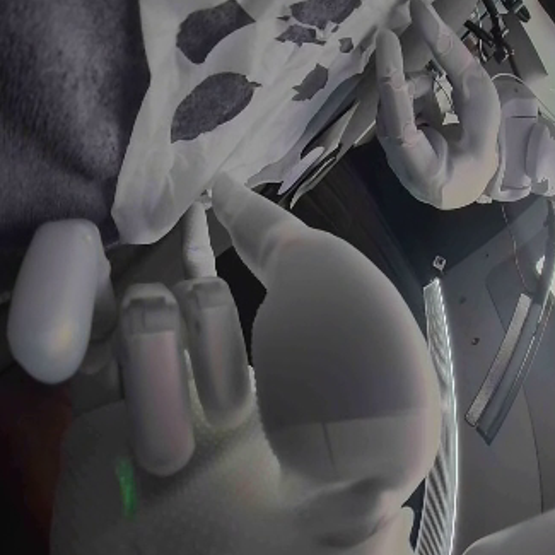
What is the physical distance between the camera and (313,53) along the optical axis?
0.105m

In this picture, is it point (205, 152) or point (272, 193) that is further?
point (272, 193)

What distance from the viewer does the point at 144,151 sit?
0.071 metres

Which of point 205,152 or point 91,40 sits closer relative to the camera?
point 91,40

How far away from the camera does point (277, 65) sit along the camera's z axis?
9.3cm

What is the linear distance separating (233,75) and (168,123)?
31 mm

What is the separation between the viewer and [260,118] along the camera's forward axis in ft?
0.406

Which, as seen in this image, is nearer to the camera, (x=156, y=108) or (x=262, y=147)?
(x=156, y=108)

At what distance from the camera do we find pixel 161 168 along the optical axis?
87mm

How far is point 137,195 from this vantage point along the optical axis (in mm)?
86

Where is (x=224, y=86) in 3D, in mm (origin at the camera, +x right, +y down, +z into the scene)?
(-20, -63, 80)

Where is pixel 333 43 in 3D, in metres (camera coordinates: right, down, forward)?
(0.037, -0.111, 0.109)

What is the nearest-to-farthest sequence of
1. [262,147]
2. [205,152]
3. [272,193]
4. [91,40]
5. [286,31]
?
1. [91,40]
2. [286,31]
3. [205,152]
4. [262,147]
5. [272,193]

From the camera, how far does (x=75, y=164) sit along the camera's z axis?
50mm

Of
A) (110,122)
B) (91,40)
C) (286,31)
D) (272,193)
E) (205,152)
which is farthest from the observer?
(272,193)

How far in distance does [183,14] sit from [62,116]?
39 mm

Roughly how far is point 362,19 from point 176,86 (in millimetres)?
124

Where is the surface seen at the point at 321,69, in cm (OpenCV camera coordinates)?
(3.2, -10.8, 12.6)

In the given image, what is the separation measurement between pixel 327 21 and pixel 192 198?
10.9cm

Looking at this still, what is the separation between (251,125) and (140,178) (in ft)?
0.233

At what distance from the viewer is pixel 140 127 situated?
0.061m

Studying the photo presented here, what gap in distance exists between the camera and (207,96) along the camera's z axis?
0.077m
